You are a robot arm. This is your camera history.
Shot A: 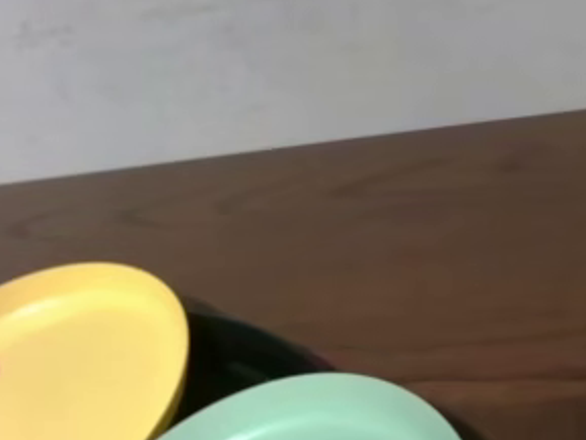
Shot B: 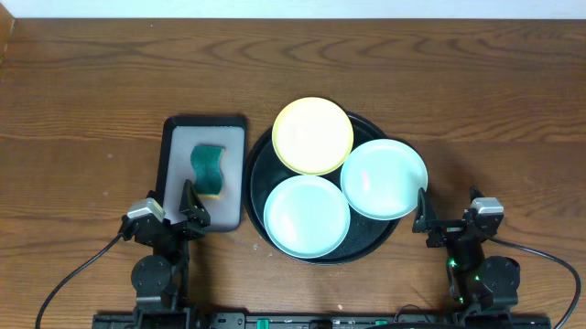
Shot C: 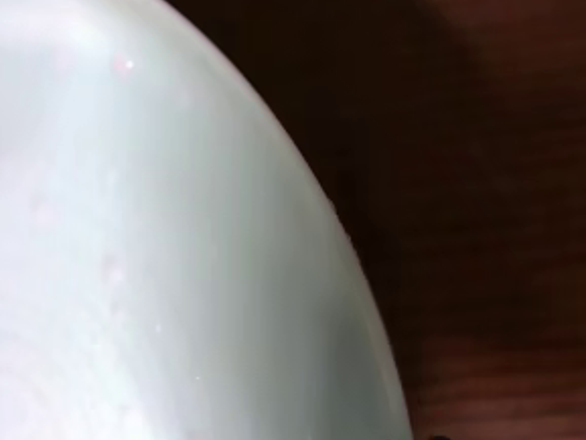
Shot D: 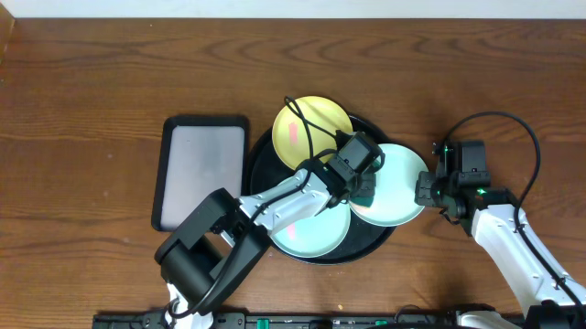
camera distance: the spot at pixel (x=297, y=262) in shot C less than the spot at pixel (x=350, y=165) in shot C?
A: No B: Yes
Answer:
B
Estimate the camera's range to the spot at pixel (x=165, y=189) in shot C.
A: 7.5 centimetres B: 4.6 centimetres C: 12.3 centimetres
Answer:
C
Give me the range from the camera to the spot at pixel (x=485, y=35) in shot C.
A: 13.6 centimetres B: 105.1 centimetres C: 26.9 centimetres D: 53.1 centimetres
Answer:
A
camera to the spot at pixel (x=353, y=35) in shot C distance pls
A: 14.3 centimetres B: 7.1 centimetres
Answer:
A
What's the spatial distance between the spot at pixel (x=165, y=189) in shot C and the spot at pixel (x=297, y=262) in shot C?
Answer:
2.8 centimetres
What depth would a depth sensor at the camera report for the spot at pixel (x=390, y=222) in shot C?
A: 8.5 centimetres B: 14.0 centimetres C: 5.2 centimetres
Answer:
B
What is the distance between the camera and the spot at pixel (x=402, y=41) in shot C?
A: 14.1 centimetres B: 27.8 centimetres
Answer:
A
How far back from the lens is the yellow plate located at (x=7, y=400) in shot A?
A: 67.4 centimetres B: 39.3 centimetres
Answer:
B
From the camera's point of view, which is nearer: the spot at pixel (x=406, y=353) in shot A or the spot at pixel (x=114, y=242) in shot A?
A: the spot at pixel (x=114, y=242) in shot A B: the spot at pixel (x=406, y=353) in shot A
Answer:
B
